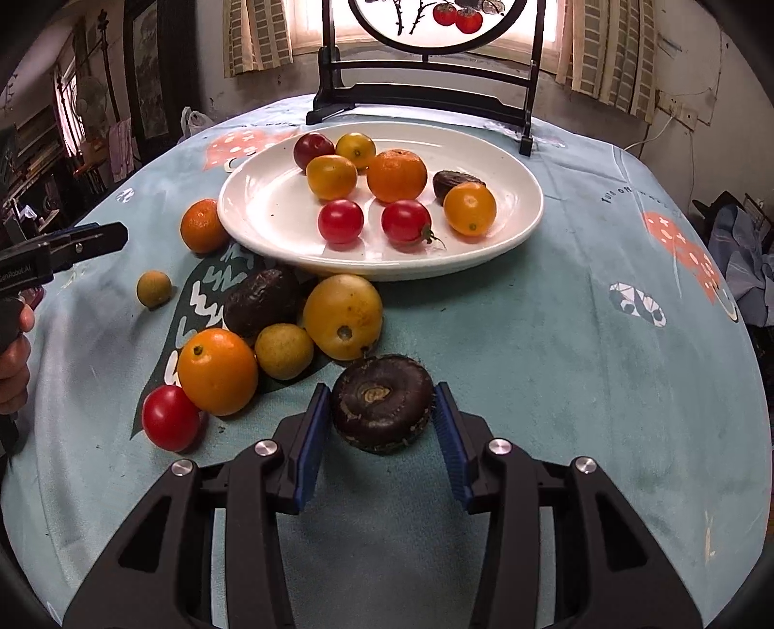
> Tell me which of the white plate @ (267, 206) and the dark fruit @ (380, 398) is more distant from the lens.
Of the white plate @ (267, 206) and the dark fruit @ (380, 398), the more remote from the camera is the white plate.
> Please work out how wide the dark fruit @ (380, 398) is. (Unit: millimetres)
The real width of the dark fruit @ (380, 398) is roughly 39mm.
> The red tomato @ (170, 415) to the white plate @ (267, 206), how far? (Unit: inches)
The direct distance between the red tomato @ (170, 415) and the white plate @ (267, 206) works out to 7.1in.
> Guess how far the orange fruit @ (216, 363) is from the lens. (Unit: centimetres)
The orange fruit @ (216, 363) appears at a camera distance of 10.3cm.
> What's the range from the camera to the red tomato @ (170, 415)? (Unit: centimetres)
From the lens, the red tomato @ (170, 415) is about 9.7cm away.
